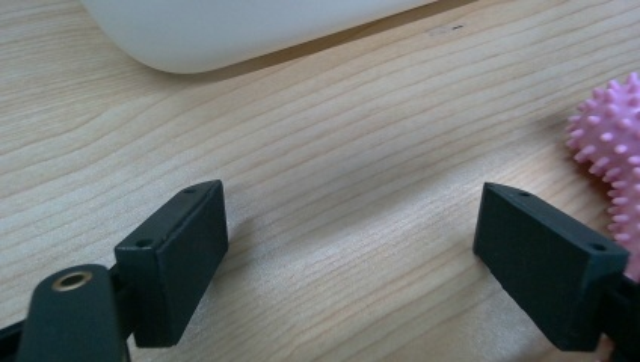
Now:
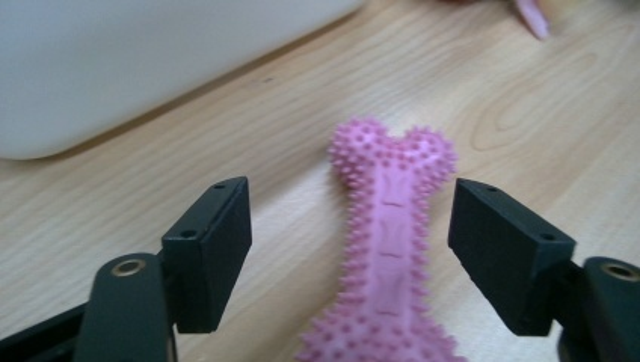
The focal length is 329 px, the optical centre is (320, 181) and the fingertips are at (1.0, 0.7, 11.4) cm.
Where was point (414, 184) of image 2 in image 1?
out of view
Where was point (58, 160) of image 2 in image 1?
[203, 83]
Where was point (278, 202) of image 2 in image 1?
[481, 181]
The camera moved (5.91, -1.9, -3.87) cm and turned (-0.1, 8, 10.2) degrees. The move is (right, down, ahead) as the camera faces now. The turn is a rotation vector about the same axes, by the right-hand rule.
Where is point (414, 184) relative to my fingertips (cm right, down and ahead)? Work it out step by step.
In image 1: out of view, so can't triangulate
Estimated depth: about 13.7 cm
Right of the camera = (x - centre x) * depth / focal length = (414 - 320) * 13.7 / 329 = 3.9 cm
Down from the camera = (y - centre y) * depth / focal length = (184 - 181) * 13.7 / 329 = 0.1 cm
Offset = (right, down, depth) - fingertips = (3.9, 0.1, 13.7) - (1.0, 0.7, 11.4) = (2.9, -0.6, 2.3) cm
Between the fingers? no
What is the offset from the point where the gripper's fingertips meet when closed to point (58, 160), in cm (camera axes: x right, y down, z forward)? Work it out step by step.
In image 1: (203, 83)
Lens distortion: small
Corrected for the turn = (203, 83) rotated by (0.1, -8, -10.2) degrees = (131, 104)
Parallax in x = 131 - 58 = 73 px
Pixels from centre = 131 - 320 = -189 px
Depth = (focal length * move right - pixels from centre * move ahead) / parallax = (329 * 5.91 - (-189) * (-3.87)) / 73 = (1944.39 - 731.43) / 73 = 1212.96 / 73 = 16.6 cm
Right of the camera: about -13.4 cm
Down from the camera: about -1.1 cm
Offset = (right, down, depth) - fingertips = (-13.4, -1.1, 16.6) - (1.0, 0.7, 11.4) = (-14.4, -1.8, 5.2) cm
Between the fingers? no
